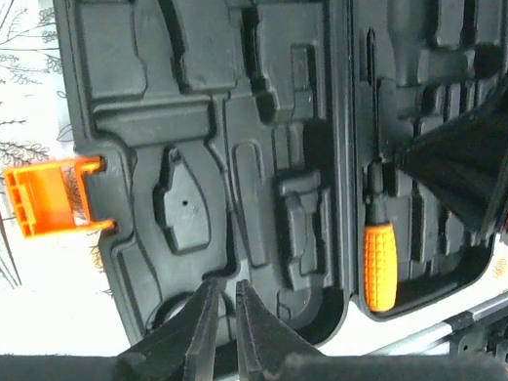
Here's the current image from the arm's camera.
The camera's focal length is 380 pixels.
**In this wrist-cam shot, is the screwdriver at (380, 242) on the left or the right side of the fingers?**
right

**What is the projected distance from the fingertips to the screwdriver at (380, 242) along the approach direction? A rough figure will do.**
0.08 m

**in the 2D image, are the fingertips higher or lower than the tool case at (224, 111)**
lower

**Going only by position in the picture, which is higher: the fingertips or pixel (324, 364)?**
the fingertips

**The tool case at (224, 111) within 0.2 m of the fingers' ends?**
yes

